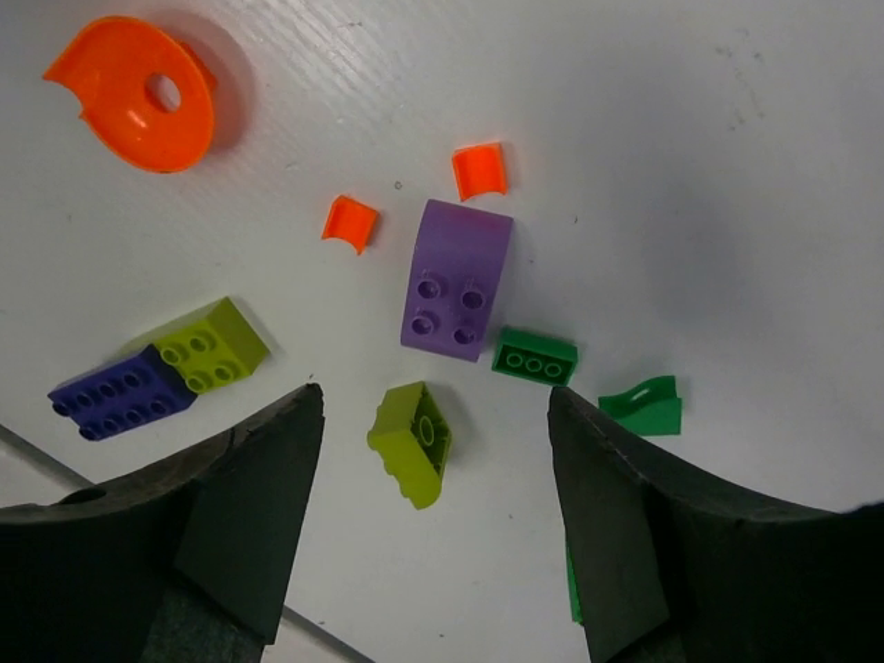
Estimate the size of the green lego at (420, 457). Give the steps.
Real size ≈ 4.9 cm
Edge pixels: (385, 395), (440, 493)
Size in pixels = √((440 − 385)² + (493 − 395)²) = 112 px
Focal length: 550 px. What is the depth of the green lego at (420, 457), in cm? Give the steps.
Depth = focal length × real size / size in pixels = 550 × 4.9 / 112 = 24.1 cm
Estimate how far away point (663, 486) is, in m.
0.08
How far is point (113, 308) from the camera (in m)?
0.25
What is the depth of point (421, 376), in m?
0.24
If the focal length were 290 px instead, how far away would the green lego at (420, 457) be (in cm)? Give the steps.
Depth = focal length × real size / size in pixels = 290 × 4.9 / 112 = 12.7 cm
